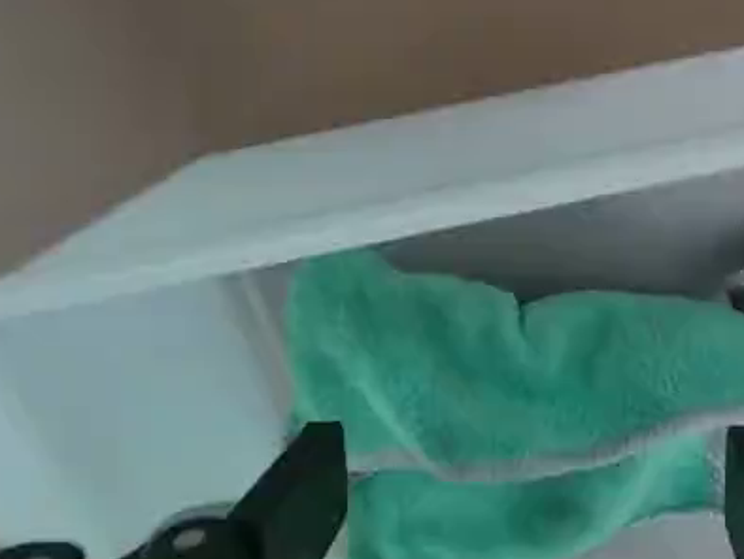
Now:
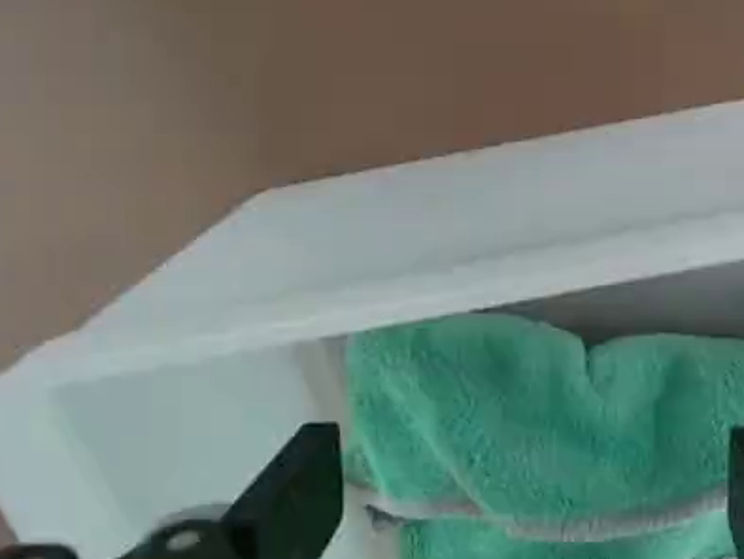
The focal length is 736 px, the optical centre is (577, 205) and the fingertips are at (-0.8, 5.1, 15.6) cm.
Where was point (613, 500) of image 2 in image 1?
[544, 444]
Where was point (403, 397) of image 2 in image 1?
[341, 354]
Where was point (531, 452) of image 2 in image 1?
[465, 402]
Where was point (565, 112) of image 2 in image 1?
[497, 77]
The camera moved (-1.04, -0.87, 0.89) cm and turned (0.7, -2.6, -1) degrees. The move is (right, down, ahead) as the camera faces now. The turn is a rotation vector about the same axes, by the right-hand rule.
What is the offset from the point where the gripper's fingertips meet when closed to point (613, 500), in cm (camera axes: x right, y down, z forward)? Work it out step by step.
Same point in image 1: (544, 444)
Lens distortion: small
Corrected for the turn = (544, 444) rotated by (-0.7, 2.6, 1) degrees = (573, 453)
Disparity in y = 453 − 500 = -47 px
Pixels from centre = 453 − 205 = 248 px
Depth = (focal length × move down − pixels from centre × move ahead) ÷ disparity = (736 × (-0.87) − 248 × 0.89) ÷ (-47) = (-640.32 − 220.72) ÷ (-47) = -861.04 ÷ (-47) = 18.3 cm
Right of the camera = (x − centre x) × depth ÷ focal length = (613 − 577) × 18.3 ÷ 736 = 0.9 cm
Down from the camera = (y − centre y) × depth ÷ focal length = (500 − 205) × 18.3 ÷ 736 = 7.3 cm
Offset = (right, down, depth) − fingertips = (0.9, 7.3, 18.3) − (-0.8, 5.1, 15.6) = (1.7, 2.2, 2.7) cm
Would the fingertips close on that exact spot? no
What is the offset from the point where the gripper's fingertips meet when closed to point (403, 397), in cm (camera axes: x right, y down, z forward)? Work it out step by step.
Same point in image 1: (341, 354)
Lens distortion: small
Corrected for the turn = (341, 354) rotated by (-0.7, 2.6, 1) degrees = (374, 358)
Disparity in y = 358 − 397 = -39 px
Pixels from centre = 358 − 205 = 153 px
Depth = (focal length × move down − pixels from centre × move ahead) ÷ disparity = (736 × (-0.87) − 153 × 0.89) ÷ (-39) = (-640.32 − 136.17) ÷ (-39) = -776.49 ÷ (-39) = 19.9 cm
Right of the camera = (x − centre x) × depth ÷ focal length = (403 − 577) × 19.9 ÷ 736 = -4.7 cm
Down from the camera = (y − centre y) × depth ÷ focal length = (397 − 205) × 19.9 ÷ 736 = 5.2 cm
Offset = (right, down, depth) − fingertips = (-4.7, 5.2, 19.9) − (-0.8, 5.1, 15.6) = (-3.9, 0.1, 4.3) cm
Would the fingertips close on that exact spot? no
